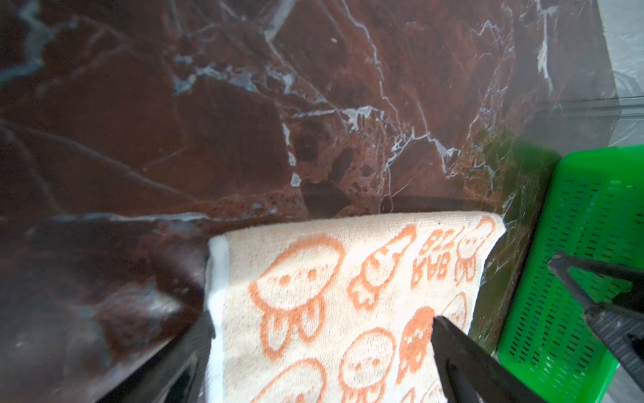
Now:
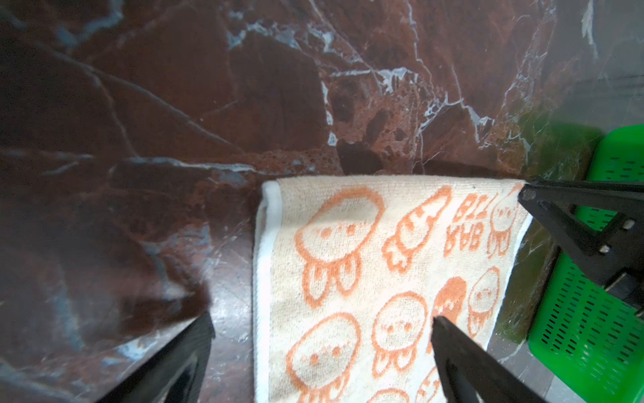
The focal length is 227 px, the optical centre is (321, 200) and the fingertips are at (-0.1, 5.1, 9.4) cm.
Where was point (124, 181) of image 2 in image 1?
[48, 243]
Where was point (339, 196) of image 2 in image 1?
[294, 249]
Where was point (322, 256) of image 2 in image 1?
[282, 304]
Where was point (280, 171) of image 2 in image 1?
[238, 216]
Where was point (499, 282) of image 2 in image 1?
[466, 306]
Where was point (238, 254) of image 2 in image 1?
[191, 307]
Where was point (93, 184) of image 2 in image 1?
[8, 249]
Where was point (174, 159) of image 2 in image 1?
[112, 213]
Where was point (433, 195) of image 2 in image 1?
[397, 236]
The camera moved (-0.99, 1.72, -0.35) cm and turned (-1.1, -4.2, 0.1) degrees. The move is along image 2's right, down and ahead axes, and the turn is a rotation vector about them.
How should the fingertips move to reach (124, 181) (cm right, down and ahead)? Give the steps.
In image 1: (48, 243)
Lens distortion: small
With the camera's turn undone = (48, 243) rotated by (1.1, 4.2, -0.1) degrees = (86, 236)
Disparity in y = 236 − 181 = 55 px
Pixels from centre = 236 − 200 = 36 px
Depth = (focal length × move down − pixels from centre × move ahead) ÷ disparity = (227 × 1.72 − 36 × (-0.35)) ÷ 55 = (390.44 − (-12.6)) ÷ 55 = 403.04 ÷ 55 = 7.3 cm
Right of the camera = (x − centre x) × depth ÷ focal length = (124 − 321) × 7.3 ÷ 227 = -6.3 cm
Down from the camera = (y − centre y) × depth ÷ focal length = (181 − 200) × 7.3 ÷ 227 = -0.6 cm
From the fingertips = (right, down, depth) − fingertips = (-6.3, -0.6, 7.3) − (-0.1, 5.1, 9.4) = (-6.2, -5.7, -2.1) cm
If I closed now, would that point be between the fingertips? no
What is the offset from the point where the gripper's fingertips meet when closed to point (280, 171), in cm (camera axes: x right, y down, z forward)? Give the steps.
In image 1: (238, 216)
Lens distortion: small
With the camera's turn undone = (238, 216) rotated by (1.1, 4.2, -0.1) degrees = (257, 211)
Disparity in y = 211 − 171 = 40 px
Pixels from centre = 211 − 200 = 11 px
Depth = (focal length × move down − pixels from centre × move ahead) ÷ disparity = (227 × 1.72 − 11 × (-0.35)) ÷ 40 = (390.44 − (-3.85)) ÷ 40 = 394.29 ÷ 40 = 9.9 cm
Right of the camera = (x − centre x) × depth ÷ focal length = (280 − 321) × 9.9 ÷ 227 = -1.8 cm
Down from the camera = (y − centre y) × depth ÷ focal length = (171 − 200) × 9.9 ÷ 227 = -1.3 cm
From the fingertips = (right, down, depth) − fingertips = (-1.8, -1.3, 9.9) − (-0.1, 5.1, 9.4) = (-1.7, -6.4, 0.5) cm
If I closed now, would that point be between the fingertips? no
